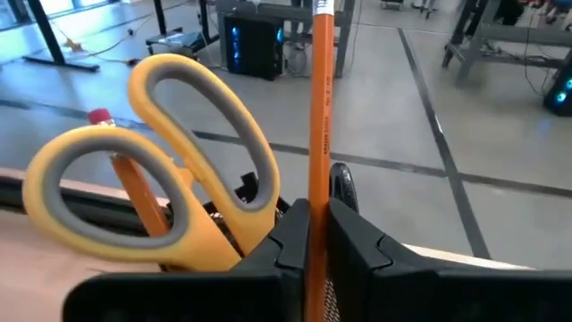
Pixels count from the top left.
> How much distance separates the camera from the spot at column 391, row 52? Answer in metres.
3.66
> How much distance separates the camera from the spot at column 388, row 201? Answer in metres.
1.60
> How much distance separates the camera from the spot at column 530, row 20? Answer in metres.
2.92
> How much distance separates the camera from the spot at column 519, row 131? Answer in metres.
2.30
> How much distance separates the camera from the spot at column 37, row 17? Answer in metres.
2.47
